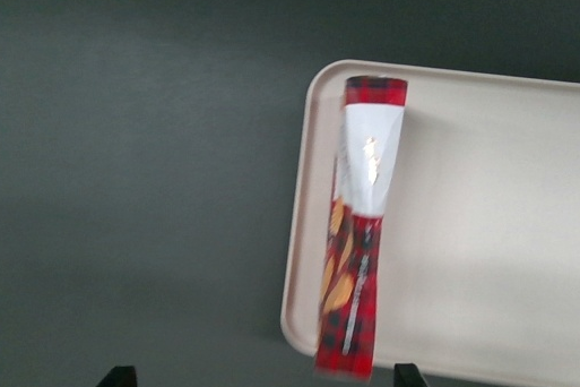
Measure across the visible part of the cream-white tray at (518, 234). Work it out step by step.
Physical span ≈ 27.0 cm
Edge pixels: (465, 378), (498, 76)
Span in the image = √((498 - 465)² + (378 - 76)²) = 304 px
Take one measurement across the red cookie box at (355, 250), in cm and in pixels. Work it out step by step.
Physical span ≈ 20.3 cm
Edge pixels: (340, 373), (377, 78)
Span in the image = √((377 - 340)² + (373 - 78)²) = 297 px
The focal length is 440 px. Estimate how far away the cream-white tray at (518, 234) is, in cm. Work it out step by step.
Distance = focal length × physical span / span in the image = 440 × 27.0 / 304 = 39.1 cm
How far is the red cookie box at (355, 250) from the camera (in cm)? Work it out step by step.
Distance = focal length × physical span / span in the image = 440 × 20.3 / 297 = 30.1 cm
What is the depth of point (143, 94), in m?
0.406
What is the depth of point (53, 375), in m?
0.459
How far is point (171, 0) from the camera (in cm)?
39.1
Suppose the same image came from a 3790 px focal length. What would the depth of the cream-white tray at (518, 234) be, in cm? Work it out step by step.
Distance = focal length × physical span / span in the image = 3790 × 27.0 / 304 = 336.6 cm
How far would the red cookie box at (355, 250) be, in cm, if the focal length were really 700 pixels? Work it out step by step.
Distance = focal length × physical span / span in the image = 700 × 20.3 / 297 = 47.8 cm
